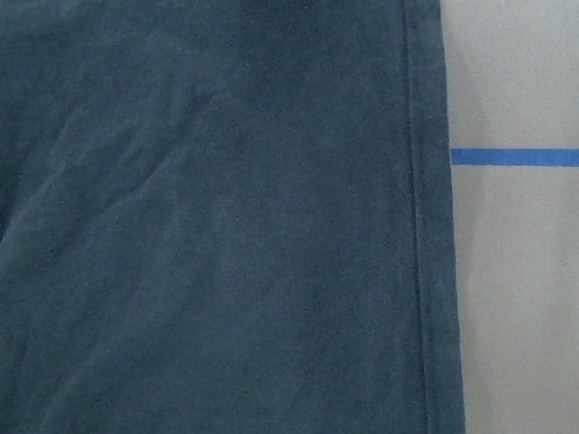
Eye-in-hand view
Camera distance of the point at (38, 262)? (Unit: centimetres) Tell me briefly. The depth at the point at (38, 262) is 41.3 cm.
Distance from the point at (522, 110) to the point at (12, 149)? (Unit: centimetres) Use a full sentence. The point at (12, 149) and the point at (522, 110) sit about 35.2 cm from each other.
what is distance between the point at (38, 262) and the point at (60, 328)
(Unit: centimetres) Use a full sentence. From the point at (38, 262) to the point at (60, 328) it is 5.0 cm.
Please report the distance between the lens and the point at (1, 72). (Unit: centimetres) Use a full sentence. Measured from the camera, the point at (1, 72) is 41.9 cm away.
What's the distance to the point at (356, 344) from the camera position? (Unit: centimetres) Use a full sentence. The estimated depth of the point at (356, 344) from the camera is 33.9 cm.
I'd like to know which is nearer the camera: the point at (60, 328) or the point at (522, 110). Use a full sentence. Between the point at (60, 328) and the point at (522, 110), the one more in the foreground is the point at (522, 110).
Along the viewing direction, how far away is the point at (243, 411)? (Unit: centimetres) Use a full sentence. From the lens, the point at (243, 411) is about 36.1 cm away.
Looking at this photo, what's the depth of the point at (12, 149)? (Unit: centimetres) Use a full sentence. Seen from the camera, the point at (12, 149) lies at a depth of 42.3 cm.
